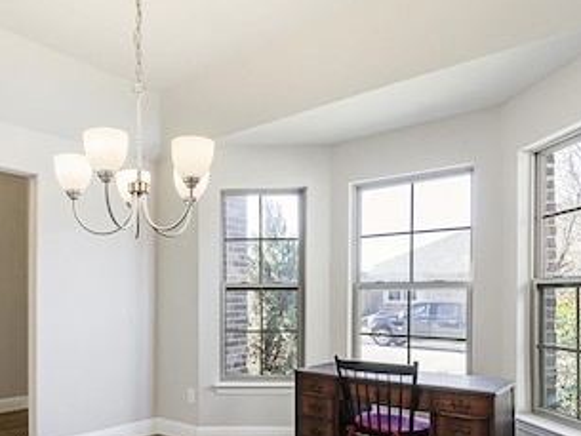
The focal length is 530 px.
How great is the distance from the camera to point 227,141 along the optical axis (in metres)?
4.38

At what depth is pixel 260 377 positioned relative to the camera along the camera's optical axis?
14.4 ft

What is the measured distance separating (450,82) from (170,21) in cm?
166

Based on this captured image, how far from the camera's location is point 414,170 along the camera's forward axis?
4238 mm

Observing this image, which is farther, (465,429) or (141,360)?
(141,360)

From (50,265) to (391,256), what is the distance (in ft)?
8.59

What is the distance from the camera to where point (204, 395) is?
4204 mm

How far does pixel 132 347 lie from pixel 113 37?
7.93ft

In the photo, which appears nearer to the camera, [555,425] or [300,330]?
[555,425]

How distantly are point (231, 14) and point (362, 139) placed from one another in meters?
1.63

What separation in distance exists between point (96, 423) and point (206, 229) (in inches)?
72.1

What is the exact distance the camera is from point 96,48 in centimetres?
343

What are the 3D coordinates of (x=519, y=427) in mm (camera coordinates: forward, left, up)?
(3488, -1367, -1322)

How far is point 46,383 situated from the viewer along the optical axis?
11.6 ft

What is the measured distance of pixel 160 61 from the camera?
376cm

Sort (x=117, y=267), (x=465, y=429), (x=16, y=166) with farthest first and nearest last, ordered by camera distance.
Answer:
1. (x=117, y=267)
2. (x=16, y=166)
3. (x=465, y=429)

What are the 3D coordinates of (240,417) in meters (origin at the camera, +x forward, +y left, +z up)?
(4.22, 0.42, -1.67)

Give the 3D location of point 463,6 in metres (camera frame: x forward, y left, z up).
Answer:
(3.06, -0.80, 1.01)

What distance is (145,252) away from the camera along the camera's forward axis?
4.49 metres

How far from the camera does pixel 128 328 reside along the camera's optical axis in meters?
4.25

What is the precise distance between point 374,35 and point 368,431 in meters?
2.24

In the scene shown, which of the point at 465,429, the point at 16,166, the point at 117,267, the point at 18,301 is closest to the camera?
the point at 465,429

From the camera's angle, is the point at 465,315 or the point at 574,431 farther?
the point at 465,315
